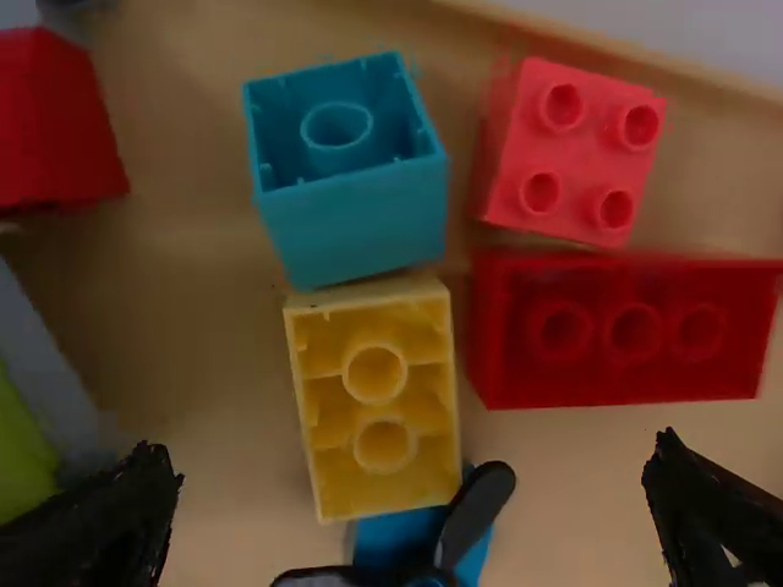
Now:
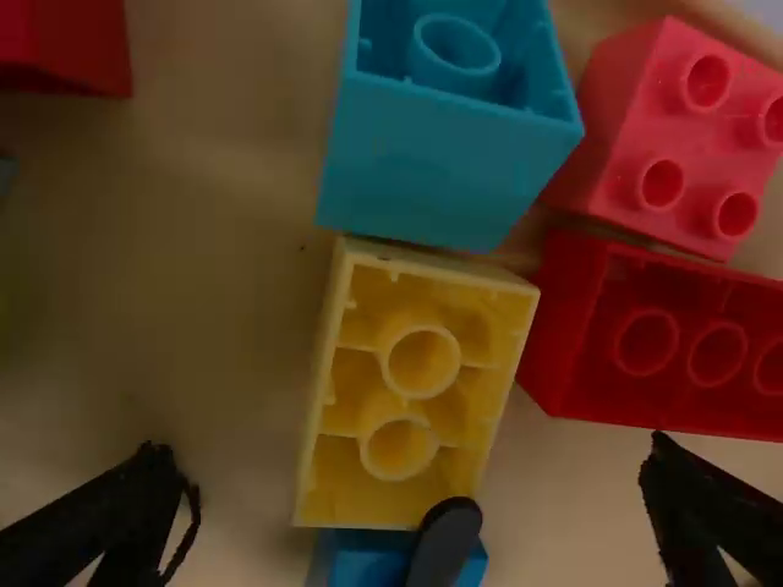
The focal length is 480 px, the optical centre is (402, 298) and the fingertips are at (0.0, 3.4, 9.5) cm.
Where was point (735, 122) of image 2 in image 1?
[598, 134]
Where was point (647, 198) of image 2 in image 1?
[533, 207]
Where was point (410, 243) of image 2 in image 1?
[358, 279]
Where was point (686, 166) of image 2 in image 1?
[561, 176]
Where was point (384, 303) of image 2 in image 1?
[337, 331]
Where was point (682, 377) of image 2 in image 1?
[604, 358]
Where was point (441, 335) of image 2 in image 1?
[383, 348]
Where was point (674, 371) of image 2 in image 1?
[595, 354]
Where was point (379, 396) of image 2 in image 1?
[353, 405]
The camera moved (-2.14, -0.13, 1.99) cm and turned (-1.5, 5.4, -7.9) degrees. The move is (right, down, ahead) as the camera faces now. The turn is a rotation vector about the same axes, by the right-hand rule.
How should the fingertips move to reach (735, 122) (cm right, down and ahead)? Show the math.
Same point in image 1: (598, 134)
Lens distortion: small
Corrected for the turn = (598, 134) rotated by (1.5, -5.4, 7.9) degrees = (569, 151)
Disparity in x = 569 - 735 = -166 px
Pixels from centre = 569 - 402 = 167 px
Depth = (focal length * move right - pixels from centre * move ahead) / disparity = (480 * (-2.14) - 167 * 1.99) / (-166) = (-1027.2 - 332.33) / (-166) = -1359.53 / (-166) = 8.2 cm
Right of the camera = (x - centre x) * depth / focal length = (735 - 402) * 8.2 / 480 = 5.7 cm
Down from the camera = (y - centre y) * depth / focal length = (122 - 298) * 8.2 / 480 = -3.0 cm
Offset = (right, down, depth) - fingertips = (5.7, -3.0, 8.2) - (0.0, 3.4, 9.5) = (5.7, -6.4, -1.3) cm
If I closed now, would that point be between the fingertips? no
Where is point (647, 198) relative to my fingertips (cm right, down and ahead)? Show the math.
Same point in image 1: (533, 207)
Lens distortion: small
Corrected for the turn = (533, 207) rotated by (1.5, -5.4, 7.9) degrees = (498, 212)
Disparity in x = 498 - 647 = -149 px
Pixels from centre = 498 - 402 = 96 px
Depth = (focal length * move right - pixels from centre * move ahead) / disparity = (480 * (-2.14) - 96 * 1.99) / (-149) = (-1027.2 - 191.04) / (-149) = -1218.24 / (-149) = 8.2 cm
Right of the camera = (x - centre x) * depth / focal length = (647 - 402) * 8.2 / 480 = 4.2 cm
Down from the camera = (y - centre y) * depth / focal length = (198 - 298) * 8.2 / 480 = -1.7 cm
Offset = (right, down, depth) - fingertips = (4.2, -1.7, 8.2) - (0.0, 3.4, 9.5) = (4.2, -5.1, -1.3) cm
If I closed now, would that point be between the fingertips? no
